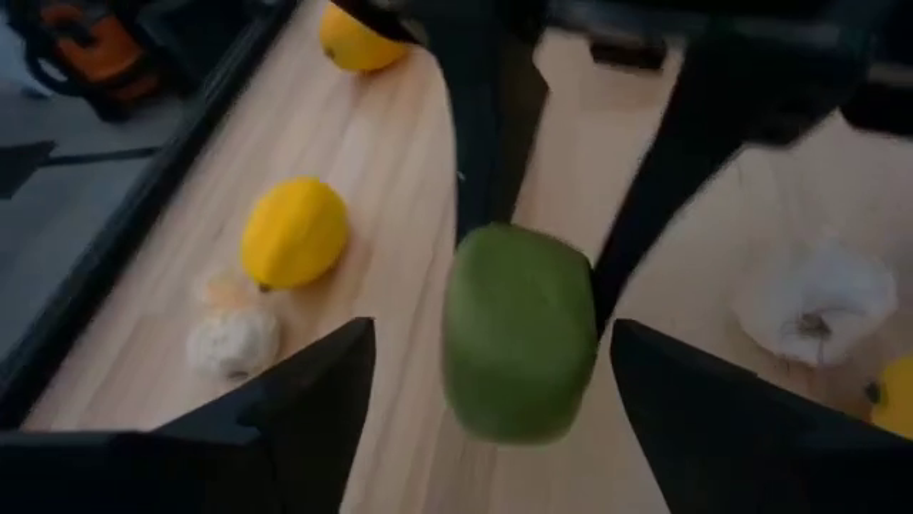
- jaw tip to the yellow fruit located at (296, 233) distance: 152mm
- the garlic bulb located at (816, 299) L/R of the fingertips: right
- approach-axis distance from the gripper tips to the garlic bulb located at (816, 299): 35mm
